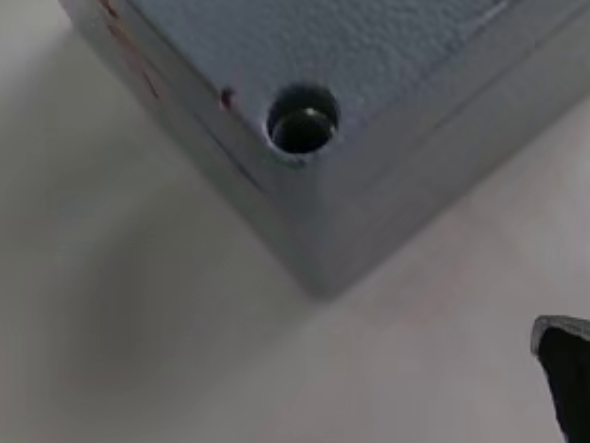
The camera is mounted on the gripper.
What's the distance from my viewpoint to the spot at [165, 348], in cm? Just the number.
13.4
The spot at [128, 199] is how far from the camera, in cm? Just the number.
14.5
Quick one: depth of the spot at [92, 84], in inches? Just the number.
6.0
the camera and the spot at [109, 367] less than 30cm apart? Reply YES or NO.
YES
